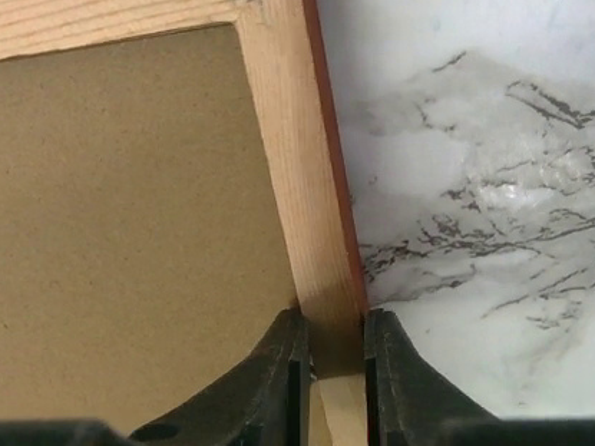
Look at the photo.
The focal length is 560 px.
the spot at x=562, y=311 depth: 14.9 centimetres
the spot at x=146, y=244 distance from lens: 15.7 centimetres
the spot at x=280, y=72 distance from viewpoint: 12.7 centimetres
the spot at x=329, y=445 depth value: 16.7 centimetres
